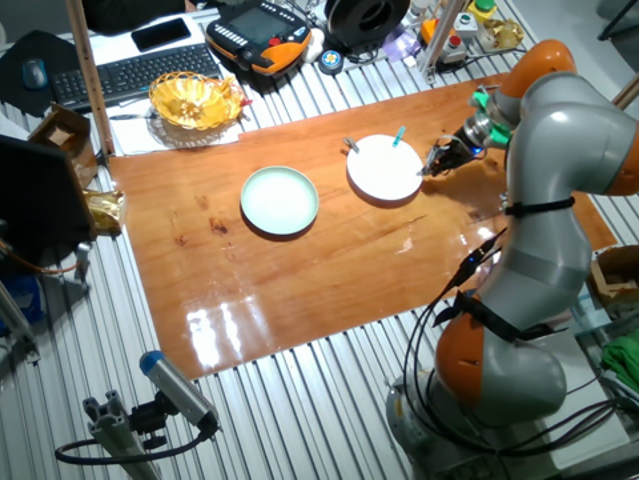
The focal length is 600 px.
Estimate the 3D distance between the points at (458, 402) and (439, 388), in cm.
3.5
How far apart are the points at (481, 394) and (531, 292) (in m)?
0.180
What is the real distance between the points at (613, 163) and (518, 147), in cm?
13.4
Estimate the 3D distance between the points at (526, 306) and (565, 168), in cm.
21.8
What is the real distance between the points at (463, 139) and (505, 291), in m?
0.576
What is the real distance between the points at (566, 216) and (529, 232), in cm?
5.8
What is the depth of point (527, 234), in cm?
95.1
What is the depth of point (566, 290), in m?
0.943
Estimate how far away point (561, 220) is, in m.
0.927
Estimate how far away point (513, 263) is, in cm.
96.7
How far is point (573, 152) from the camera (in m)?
0.904
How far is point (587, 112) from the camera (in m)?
0.915
